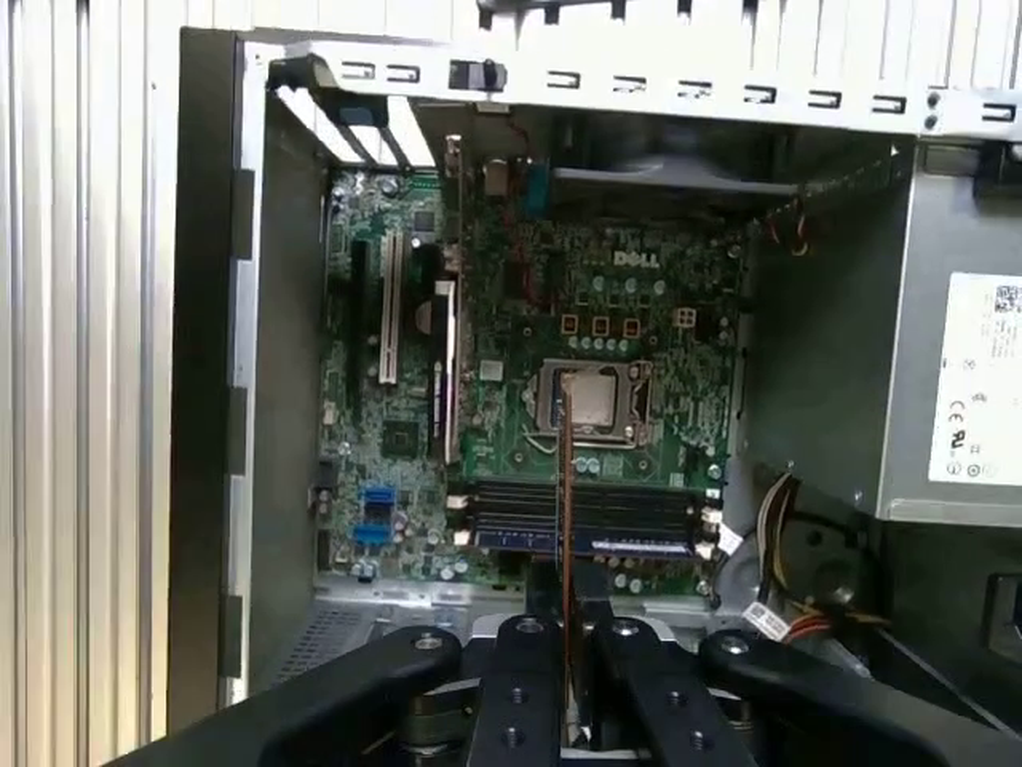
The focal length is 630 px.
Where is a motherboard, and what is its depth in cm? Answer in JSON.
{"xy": [455, 344], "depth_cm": 30.6}
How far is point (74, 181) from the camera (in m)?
0.380
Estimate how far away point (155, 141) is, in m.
0.378
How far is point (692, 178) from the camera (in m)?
0.230
